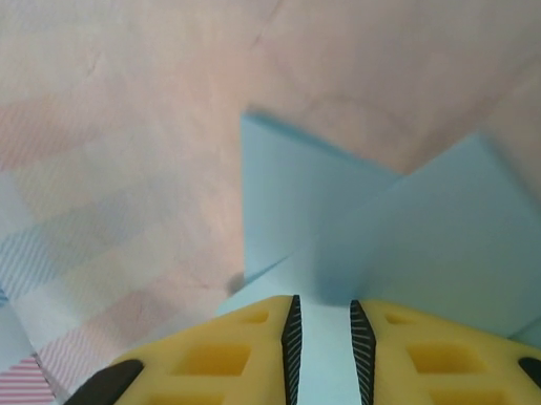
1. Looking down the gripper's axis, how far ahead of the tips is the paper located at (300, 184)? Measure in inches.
Roughly 0.4 in
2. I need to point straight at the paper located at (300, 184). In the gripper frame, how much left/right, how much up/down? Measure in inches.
0.2 in left and 1.1 in up
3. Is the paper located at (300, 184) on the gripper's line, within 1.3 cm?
No
